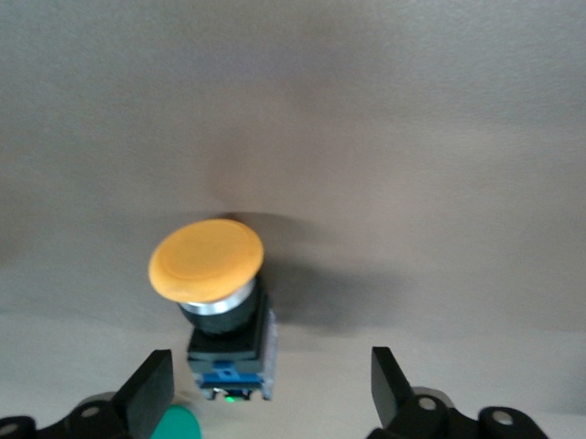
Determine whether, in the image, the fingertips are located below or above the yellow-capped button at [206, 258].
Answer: The fingertips appear below the yellow-capped button at [206, 258] in the image.
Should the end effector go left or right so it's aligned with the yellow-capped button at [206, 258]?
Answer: Left for the yellow-capped button at [206, 258].
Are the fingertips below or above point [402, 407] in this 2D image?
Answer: The fingertips appear above point [402, 407] in the 2D image.
